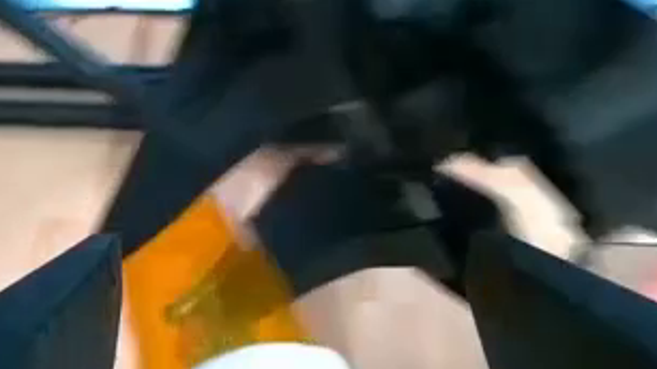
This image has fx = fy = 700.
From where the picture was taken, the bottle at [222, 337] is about 15cm away.
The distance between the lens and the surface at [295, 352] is 16cm.
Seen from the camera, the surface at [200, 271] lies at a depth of 17cm.
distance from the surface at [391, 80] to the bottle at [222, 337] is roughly 8cm
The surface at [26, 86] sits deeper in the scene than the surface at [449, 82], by 47cm.
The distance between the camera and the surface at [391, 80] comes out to 18cm.
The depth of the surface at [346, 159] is 19cm.
